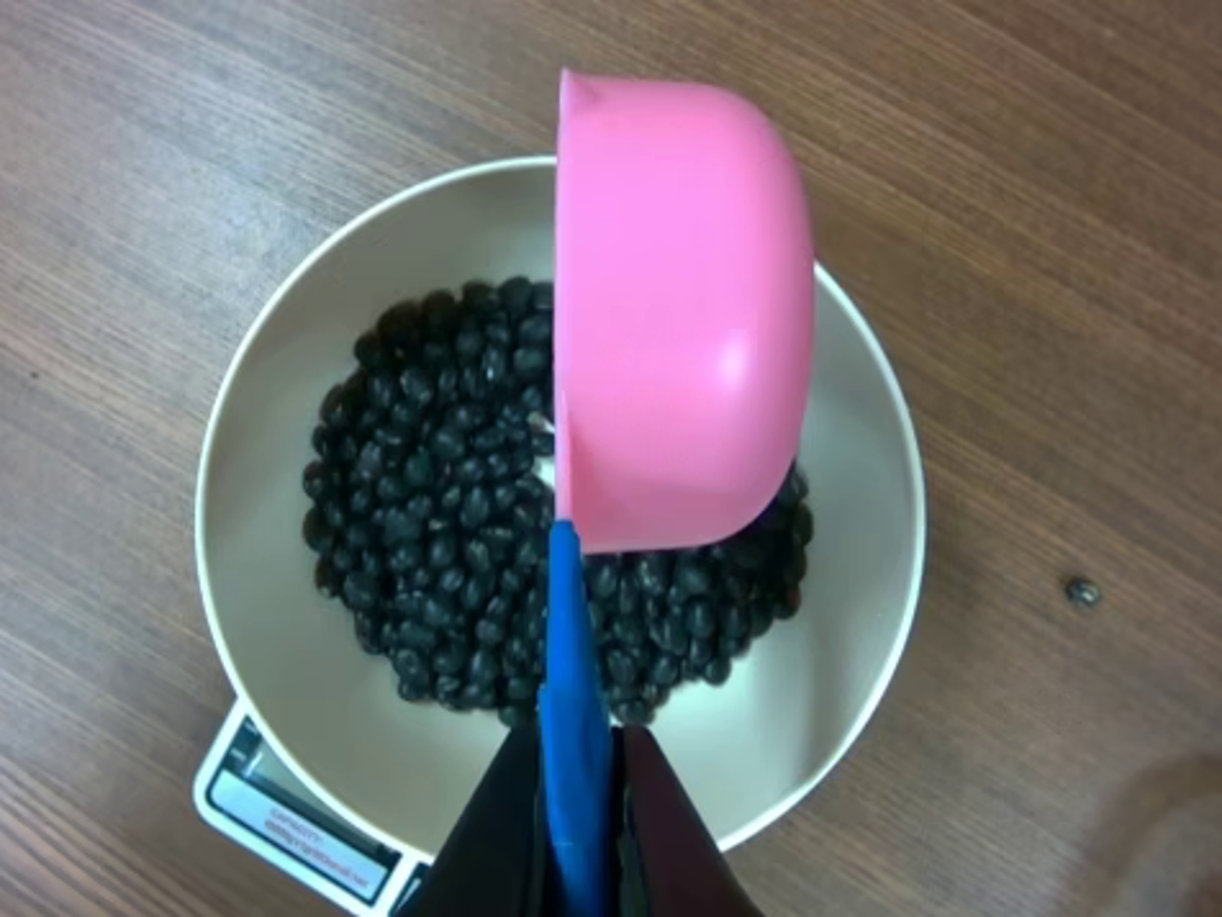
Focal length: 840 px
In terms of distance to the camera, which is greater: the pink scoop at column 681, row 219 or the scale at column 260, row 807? The scale is more distant.
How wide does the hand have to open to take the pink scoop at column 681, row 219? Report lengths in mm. It's about 37 mm across.
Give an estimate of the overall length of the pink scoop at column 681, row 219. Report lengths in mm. It comes to about 70 mm.
